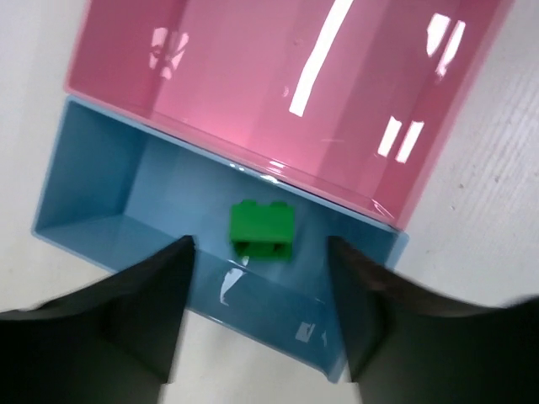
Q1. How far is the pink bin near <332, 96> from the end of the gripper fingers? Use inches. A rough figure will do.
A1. 4 inches.

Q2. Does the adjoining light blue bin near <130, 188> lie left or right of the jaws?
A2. Left.

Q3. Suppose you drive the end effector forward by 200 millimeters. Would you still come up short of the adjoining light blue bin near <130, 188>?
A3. Nope.

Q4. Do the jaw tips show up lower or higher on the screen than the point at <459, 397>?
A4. Higher.

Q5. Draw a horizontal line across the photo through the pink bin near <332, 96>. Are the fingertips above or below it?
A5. Below.

